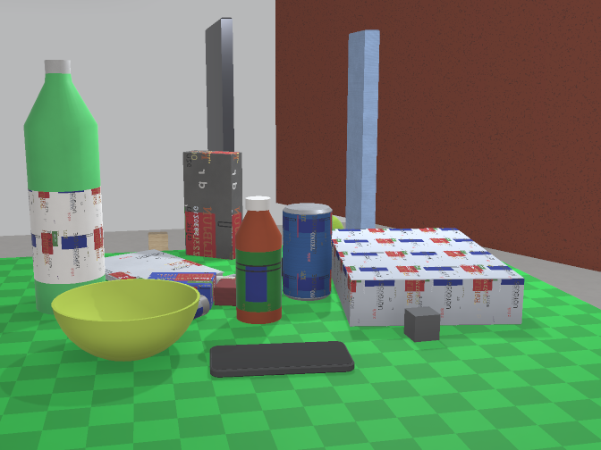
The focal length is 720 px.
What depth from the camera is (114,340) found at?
27.64 inches

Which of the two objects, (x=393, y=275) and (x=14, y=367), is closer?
(x=14, y=367)

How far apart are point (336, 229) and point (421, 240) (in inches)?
5.60

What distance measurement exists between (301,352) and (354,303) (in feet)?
0.41

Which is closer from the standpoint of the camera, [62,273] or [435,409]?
[435,409]

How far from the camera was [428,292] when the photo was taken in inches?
33.58

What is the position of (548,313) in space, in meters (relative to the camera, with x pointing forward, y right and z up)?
(0.909, 0.311, -0.111)

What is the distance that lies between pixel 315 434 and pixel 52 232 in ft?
1.48

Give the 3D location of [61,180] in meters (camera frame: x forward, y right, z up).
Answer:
(0.861, -0.287, 0.053)

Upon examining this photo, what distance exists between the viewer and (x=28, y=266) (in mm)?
1128

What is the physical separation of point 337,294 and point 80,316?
1.153 feet

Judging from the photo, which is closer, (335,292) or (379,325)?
(379,325)

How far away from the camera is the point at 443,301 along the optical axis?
0.86 metres

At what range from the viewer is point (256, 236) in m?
0.84

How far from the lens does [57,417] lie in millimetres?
619

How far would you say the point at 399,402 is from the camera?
2.147 ft

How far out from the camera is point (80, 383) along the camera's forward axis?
2.262 feet
